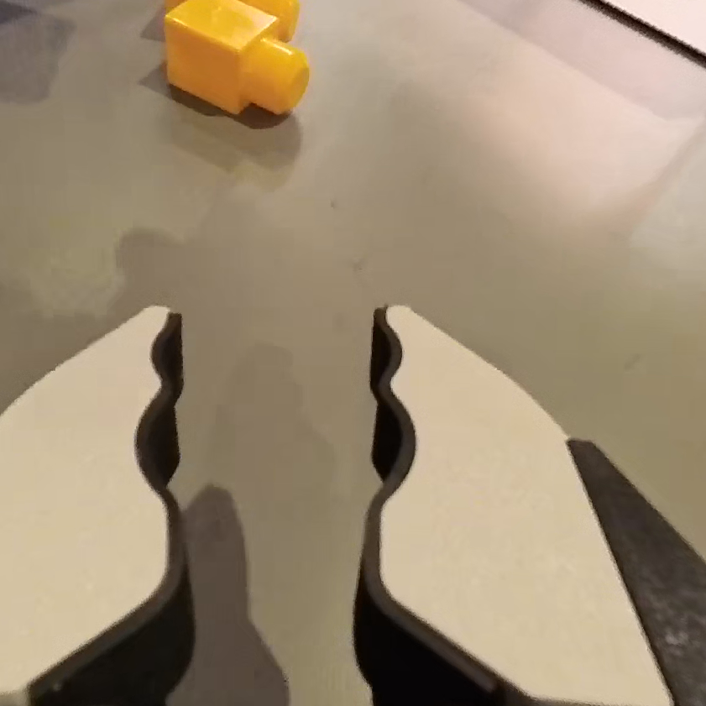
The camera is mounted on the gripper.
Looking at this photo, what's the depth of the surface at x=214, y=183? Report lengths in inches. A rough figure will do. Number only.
11

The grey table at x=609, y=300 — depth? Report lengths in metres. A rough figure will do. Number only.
0.27

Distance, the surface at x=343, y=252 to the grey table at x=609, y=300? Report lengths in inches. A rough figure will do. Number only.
4

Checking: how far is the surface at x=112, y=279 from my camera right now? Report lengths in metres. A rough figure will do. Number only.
0.24

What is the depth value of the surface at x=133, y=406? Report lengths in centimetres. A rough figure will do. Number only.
9

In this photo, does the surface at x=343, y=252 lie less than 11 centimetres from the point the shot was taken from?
No

